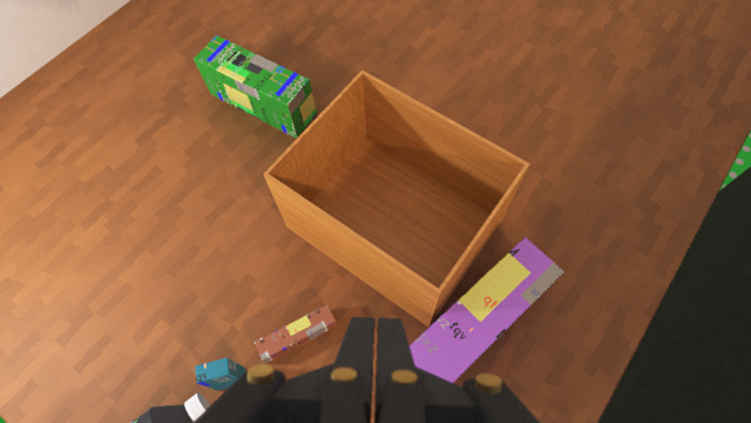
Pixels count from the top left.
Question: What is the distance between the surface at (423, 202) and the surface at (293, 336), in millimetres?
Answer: 212

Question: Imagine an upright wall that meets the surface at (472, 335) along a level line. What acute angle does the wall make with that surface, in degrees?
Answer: 90

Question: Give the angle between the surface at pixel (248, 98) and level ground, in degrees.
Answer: 90

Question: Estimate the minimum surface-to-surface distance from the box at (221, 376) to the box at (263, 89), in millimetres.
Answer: 283

